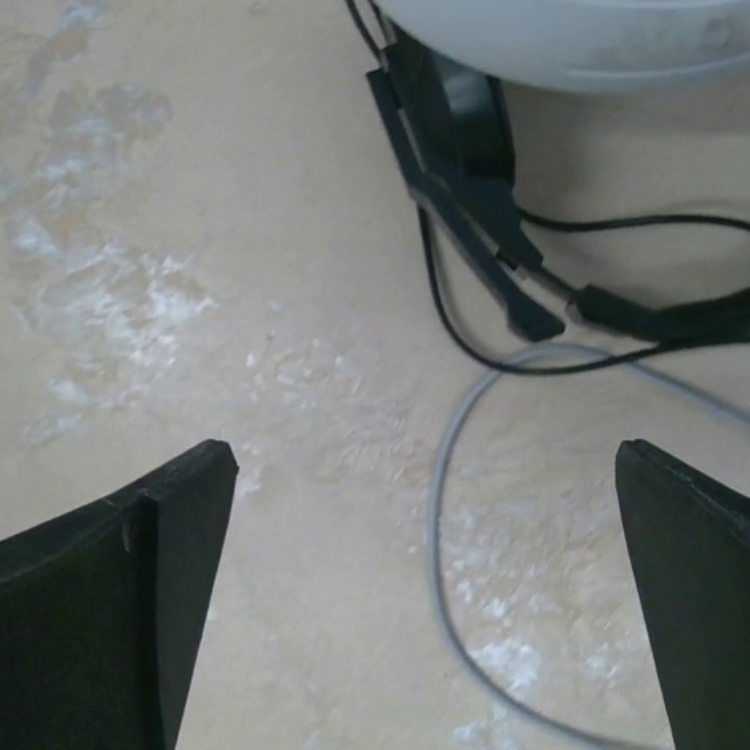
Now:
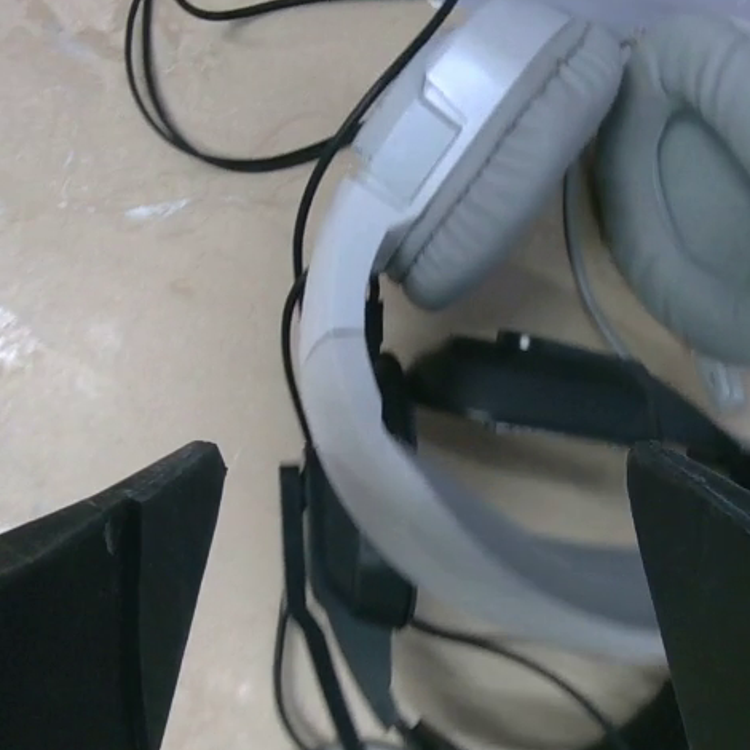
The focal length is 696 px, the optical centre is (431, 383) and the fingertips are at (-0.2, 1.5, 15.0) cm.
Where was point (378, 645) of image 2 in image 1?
[499, 195]
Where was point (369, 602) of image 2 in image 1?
[474, 153]
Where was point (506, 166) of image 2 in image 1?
out of view
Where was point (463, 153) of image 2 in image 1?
out of view
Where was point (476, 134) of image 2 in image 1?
out of view
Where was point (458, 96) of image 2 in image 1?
out of view
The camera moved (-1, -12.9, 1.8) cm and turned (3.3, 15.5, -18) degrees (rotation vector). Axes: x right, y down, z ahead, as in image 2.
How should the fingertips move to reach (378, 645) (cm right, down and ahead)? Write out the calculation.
Same point in image 1: (499, 195)
Lens distortion: small
Corrected for the turn = (499, 195) rotated by (-3.3, -15.5, 18) degrees = (361, 237)
Shift in y = 237 - 645 = -408 px
Pixels from centre = 237 - 383 = -146 px
Depth = (focal length * move down - pixels from centre * move ahead) / shift = (696 * (-12.9) - (-146) * 1.8) / (-408) = (-8978.4 - (-262.8)) / (-408) = -8715.6 / (-408) = 21.4 cm
Right of the camera = (x - centre x) * depth / focal length = (378 - 431) * 21.4 / 696 = -1.6 cm
Down from the camera = (y - centre y) * depth / focal length = (645 - 383) * 21.4 / 696 = 8.1 cm
From the fingertips = (right, down, depth) - fingertips = (-1.6, 8.1, 21.4) - (-0.2, 1.5, 15.0) = (-1.4, 6.6, 6.4) cm
If I closed now, would that point be between the fingertips? no
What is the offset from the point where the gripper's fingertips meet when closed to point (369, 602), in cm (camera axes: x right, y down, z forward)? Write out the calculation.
Same point in image 1: (474, 153)
Lens distortion: small
Corrected for the turn = (474, 153) rotated by (-3.3, -15.5, 18) degrees = (351, 190)
Shift in y = 190 - 602 = -412 px
Pixels from centre = 190 - 383 = -193 px
Depth = (focal length * move down - pixels from centre * move ahead) / shift = (696 * (-12.9) - (-193) * 1.8) / (-412) = (-8978.4 - (-347.4)) / (-412) = -8631 / (-412) = 20.9 cm
Right of the camera = (x - centre x) * depth / focal length = (369 - 431) * 20.9 / 696 = -1.9 cm
Down from the camera = (y - centre y) * depth / focal length = (602 - 383) * 20.9 / 696 = 6.6 cm
From the fingertips = (right, down, depth) - fingertips = (-1.9, 6.6, 20.9) - (-0.2, 1.5, 15.0) = (-1.7, 5.1, 5.9) cm
If I closed now, would that point be between the fingertips? no
